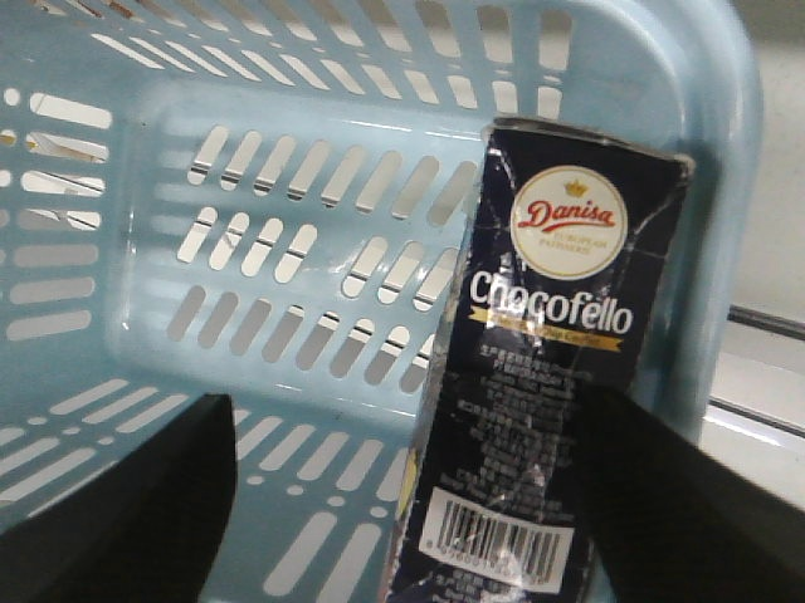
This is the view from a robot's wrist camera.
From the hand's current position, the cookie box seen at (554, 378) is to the right.
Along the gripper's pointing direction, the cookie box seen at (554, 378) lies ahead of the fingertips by 0.6 cm.
